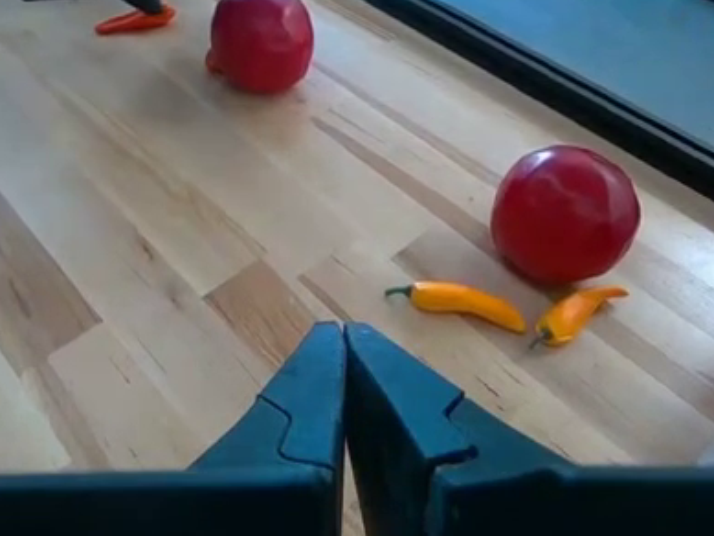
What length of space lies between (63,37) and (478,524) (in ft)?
1.51

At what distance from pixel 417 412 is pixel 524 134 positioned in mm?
357

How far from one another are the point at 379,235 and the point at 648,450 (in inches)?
6.26

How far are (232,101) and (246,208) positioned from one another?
9.7cm

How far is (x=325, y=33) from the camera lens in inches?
17.55

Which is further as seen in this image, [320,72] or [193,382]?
[320,72]

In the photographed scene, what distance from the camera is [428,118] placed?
397mm

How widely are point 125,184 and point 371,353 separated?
278mm

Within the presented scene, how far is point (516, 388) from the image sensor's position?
11.14 inches

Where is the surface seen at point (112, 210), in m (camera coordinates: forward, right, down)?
(0.314, -0.134, -0.032)

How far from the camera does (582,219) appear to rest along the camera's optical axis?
285mm

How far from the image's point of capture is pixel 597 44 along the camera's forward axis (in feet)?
7.03

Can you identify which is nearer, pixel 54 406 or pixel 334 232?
pixel 54 406

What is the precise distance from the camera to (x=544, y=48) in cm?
210.3

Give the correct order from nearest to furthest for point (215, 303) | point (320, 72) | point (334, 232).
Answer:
point (215, 303), point (334, 232), point (320, 72)

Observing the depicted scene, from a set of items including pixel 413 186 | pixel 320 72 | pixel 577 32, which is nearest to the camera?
pixel 413 186

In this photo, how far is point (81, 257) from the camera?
29.2 centimetres

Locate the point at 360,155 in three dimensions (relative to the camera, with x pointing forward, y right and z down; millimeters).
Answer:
(367, 1, -70)

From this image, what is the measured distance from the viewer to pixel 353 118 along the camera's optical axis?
0.39m

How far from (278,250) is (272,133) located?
3.74 inches

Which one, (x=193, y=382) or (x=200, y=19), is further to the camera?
(x=200, y=19)

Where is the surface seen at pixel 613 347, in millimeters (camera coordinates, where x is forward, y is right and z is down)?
(304, 123, 38)

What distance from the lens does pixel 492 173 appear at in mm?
371
